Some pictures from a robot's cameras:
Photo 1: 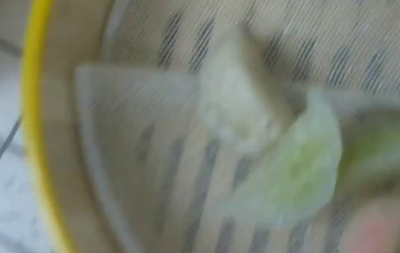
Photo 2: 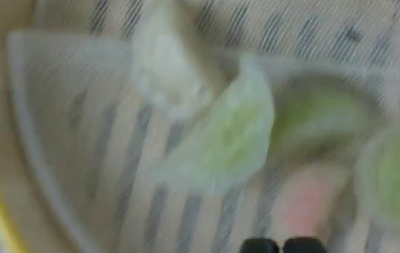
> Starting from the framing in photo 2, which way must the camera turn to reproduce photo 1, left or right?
left
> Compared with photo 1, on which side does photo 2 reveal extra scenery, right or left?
right
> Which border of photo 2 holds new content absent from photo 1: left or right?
right
